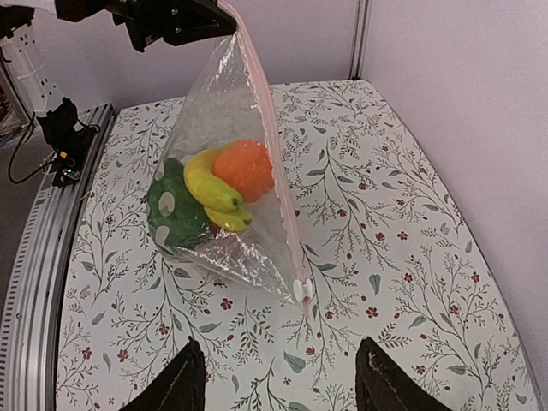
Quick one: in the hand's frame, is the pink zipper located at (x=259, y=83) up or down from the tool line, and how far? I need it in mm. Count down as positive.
-81
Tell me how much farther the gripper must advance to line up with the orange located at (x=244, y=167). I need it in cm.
24.6
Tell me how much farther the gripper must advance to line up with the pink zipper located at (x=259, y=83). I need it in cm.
16.5
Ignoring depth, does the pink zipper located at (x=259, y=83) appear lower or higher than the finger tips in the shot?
higher
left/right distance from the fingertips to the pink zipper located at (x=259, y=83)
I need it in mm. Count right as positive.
-12
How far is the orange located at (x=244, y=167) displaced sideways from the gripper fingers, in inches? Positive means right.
-1.4
